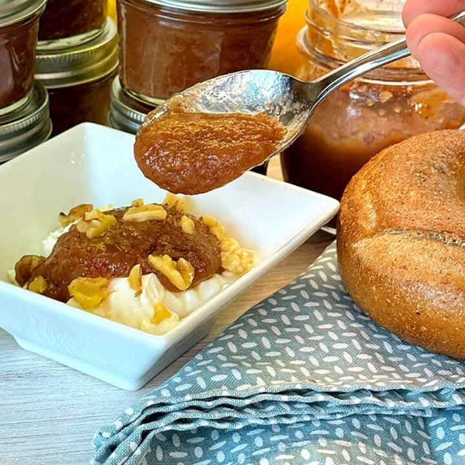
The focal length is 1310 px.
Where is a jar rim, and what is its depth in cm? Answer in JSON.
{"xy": [370, 76], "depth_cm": 59.2}
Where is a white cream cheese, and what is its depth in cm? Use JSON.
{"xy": [147, 298], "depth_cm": 50.1}
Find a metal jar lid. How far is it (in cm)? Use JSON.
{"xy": [79, 61], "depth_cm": 65.7}
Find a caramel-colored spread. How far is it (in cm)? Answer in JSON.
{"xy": [123, 252], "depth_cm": 51.4}
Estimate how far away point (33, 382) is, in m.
0.511
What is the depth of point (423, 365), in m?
0.510
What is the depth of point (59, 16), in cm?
64.3
